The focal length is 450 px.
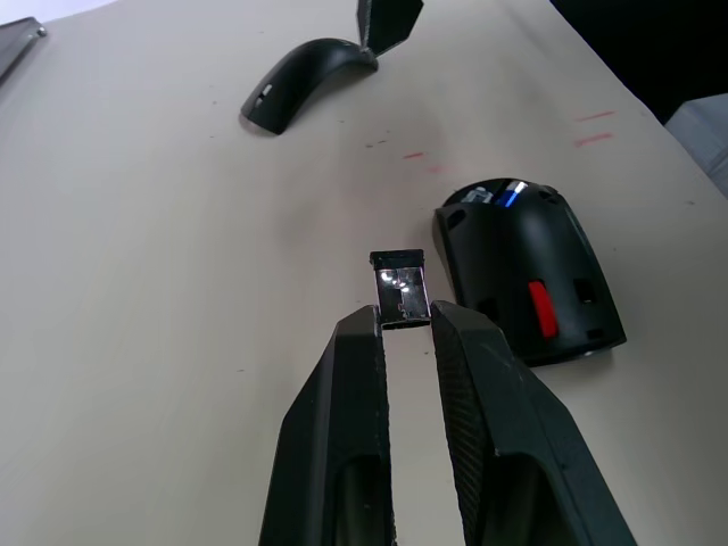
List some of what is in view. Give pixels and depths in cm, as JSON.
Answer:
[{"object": "receiver", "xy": [402, 289], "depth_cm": 10.9}]

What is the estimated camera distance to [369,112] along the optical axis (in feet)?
1.01

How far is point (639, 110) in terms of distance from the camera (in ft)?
0.82

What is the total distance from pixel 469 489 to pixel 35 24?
2.288 ft

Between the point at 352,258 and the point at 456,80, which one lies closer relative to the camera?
the point at 352,258

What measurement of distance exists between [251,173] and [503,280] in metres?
0.19

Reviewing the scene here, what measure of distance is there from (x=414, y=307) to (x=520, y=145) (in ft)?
0.62

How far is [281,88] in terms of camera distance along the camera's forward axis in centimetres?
32.2

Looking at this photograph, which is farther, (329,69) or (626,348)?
(329,69)

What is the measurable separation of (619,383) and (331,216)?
0.16 metres

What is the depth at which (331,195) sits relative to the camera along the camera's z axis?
26.3cm

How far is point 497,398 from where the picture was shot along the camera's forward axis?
66 mm

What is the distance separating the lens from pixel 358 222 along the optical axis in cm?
24.4

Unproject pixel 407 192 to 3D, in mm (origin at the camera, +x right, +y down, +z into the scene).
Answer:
(25, -45, 251)

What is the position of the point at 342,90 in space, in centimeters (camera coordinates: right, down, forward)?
(-1.5, -13.8, 33.5)

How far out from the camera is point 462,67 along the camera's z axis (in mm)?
319

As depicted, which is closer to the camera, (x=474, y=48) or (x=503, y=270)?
(x=503, y=270)

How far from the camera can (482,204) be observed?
20.0cm
